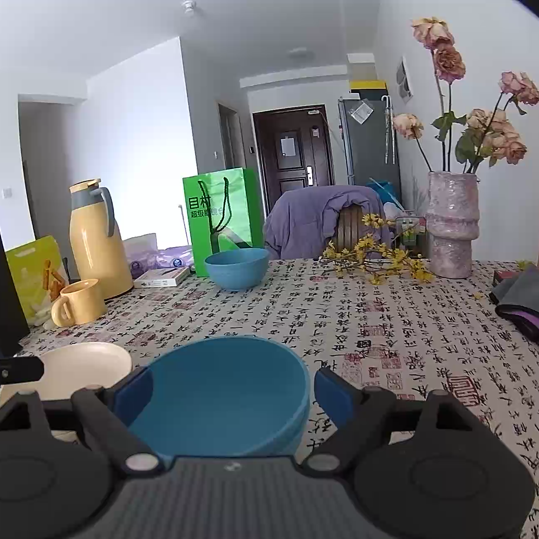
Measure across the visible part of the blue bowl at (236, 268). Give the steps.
Physical span ≈ 12.9 cm
Opposite edges: (207, 272), (267, 267)
Span in the image = √((267 − 207)² + (272 − 267)²) = 60 px
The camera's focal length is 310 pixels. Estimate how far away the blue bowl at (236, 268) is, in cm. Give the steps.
Distance from the camera = focal length × physical span / span in the image = 310 × 12.9 / 60 = 66.7 cm
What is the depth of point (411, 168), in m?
2.130
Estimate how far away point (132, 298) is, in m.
0.746
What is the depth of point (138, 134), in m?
2.879
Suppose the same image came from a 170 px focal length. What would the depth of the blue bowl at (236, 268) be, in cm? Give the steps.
Distance from the camera = focal length × physical span / span in the image = 170 × 12.9 / 60 = 36.5 cm
